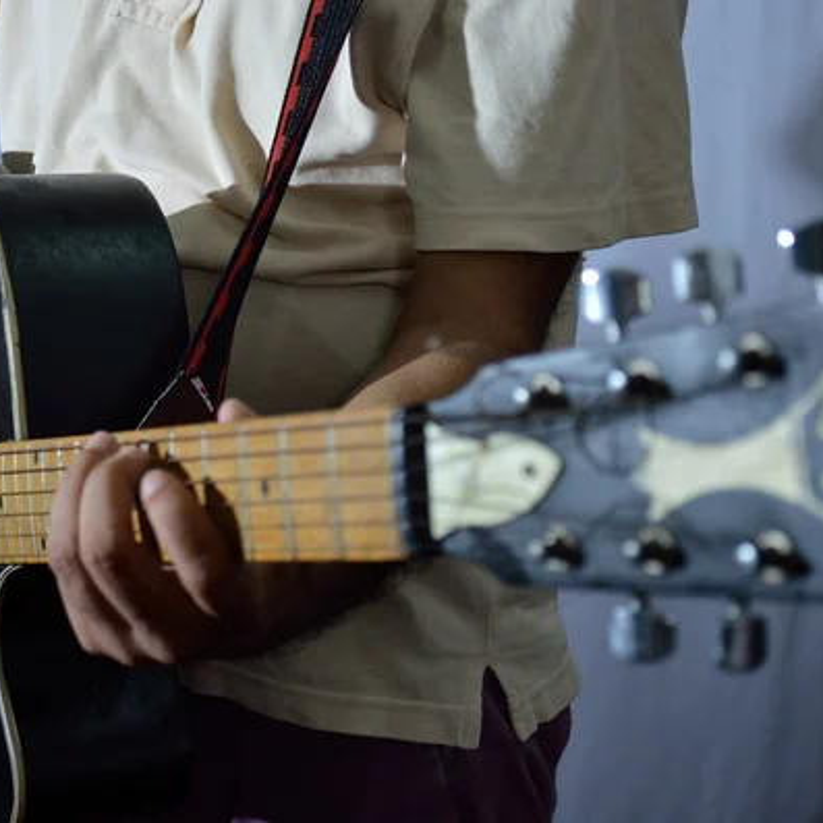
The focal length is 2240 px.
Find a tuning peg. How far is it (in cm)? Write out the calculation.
Pixel: (707, 280)
Endpoints: (672, 278), (743, 282)
Span in the image = sqrt((743 - 672)^2 + (282 - 278)^2) = 71 px
Physical span ≈ 2.4 cm
Depth = focal length * physical span / span in the image = 2240 * 2.4 / 71 = 75.7 cm
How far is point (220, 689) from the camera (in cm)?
114.3
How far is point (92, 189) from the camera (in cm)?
110.5
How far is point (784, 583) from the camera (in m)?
0.739
